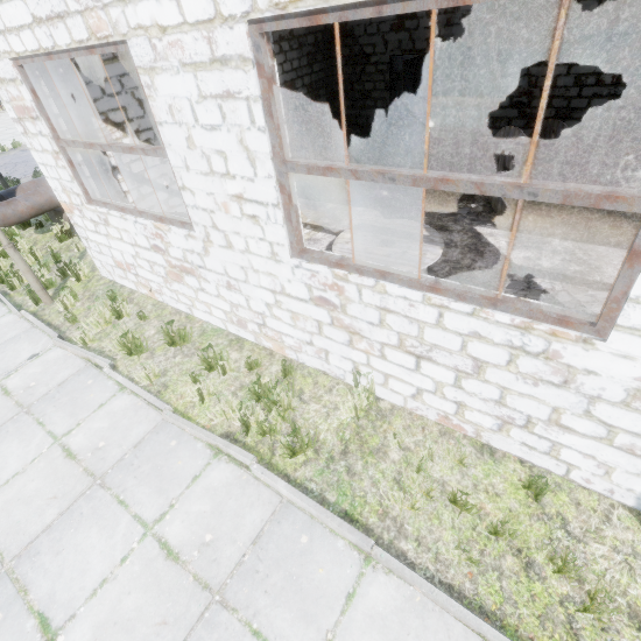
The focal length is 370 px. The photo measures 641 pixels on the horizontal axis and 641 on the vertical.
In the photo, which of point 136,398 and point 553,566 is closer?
point 553,566

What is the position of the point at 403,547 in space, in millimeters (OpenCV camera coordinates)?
(759, 2063, 3500)

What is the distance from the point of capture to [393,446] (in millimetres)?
4229

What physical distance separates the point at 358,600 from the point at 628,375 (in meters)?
2.79

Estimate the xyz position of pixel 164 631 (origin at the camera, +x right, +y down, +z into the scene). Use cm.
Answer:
(-131, 261, 323)

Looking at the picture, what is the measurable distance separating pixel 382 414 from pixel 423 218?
14.6 feet

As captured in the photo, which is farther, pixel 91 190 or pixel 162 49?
pixel 91 190

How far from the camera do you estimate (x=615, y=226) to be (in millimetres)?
6363

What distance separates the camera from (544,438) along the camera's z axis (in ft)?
11.9

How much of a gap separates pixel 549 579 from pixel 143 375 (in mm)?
5268

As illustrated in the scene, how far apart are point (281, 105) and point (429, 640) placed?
4616 mm

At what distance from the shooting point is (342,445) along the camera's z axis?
4.33m

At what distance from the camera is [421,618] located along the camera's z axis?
3111 millimetres

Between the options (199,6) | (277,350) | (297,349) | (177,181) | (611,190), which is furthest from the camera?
(277,350)

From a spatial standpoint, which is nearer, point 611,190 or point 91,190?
point 611,190

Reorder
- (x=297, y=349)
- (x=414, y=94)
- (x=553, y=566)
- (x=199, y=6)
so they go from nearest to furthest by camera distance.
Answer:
(x=199, y=6) → (x=553, y=566) → (x=297, y=349) → (x=414, y=94)

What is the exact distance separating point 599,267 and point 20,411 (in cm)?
867

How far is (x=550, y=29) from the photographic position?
8.49 metres

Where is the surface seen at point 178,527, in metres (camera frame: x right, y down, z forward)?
(-1.44, 2.09, 3.86)

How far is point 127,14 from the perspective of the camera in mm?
3333

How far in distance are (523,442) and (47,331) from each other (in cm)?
736

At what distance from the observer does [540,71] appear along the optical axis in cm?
905

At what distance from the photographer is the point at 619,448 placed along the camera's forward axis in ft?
10.5
